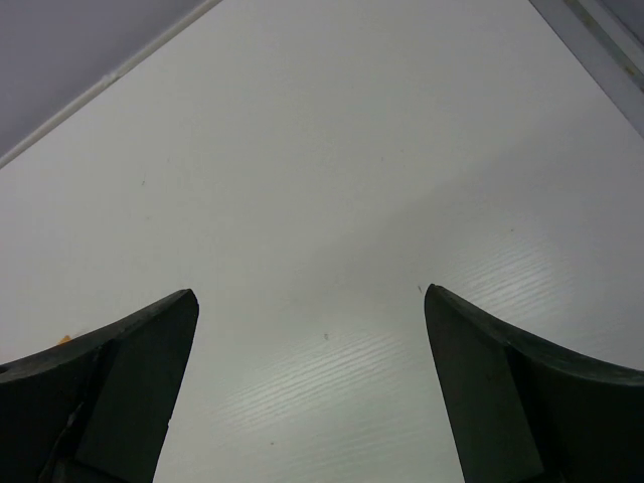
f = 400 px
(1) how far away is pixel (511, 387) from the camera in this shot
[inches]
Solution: approximately 3.1 inches
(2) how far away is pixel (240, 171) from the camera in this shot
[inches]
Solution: approximately 17.1 inches
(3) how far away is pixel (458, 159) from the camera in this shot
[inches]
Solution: approximately 13.4 inches
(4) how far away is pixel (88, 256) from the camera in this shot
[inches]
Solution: approximately 19.7 inches
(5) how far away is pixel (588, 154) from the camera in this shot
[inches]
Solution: approximately 11.8 inches
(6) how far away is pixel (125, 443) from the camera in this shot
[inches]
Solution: approximately 3.9 inches
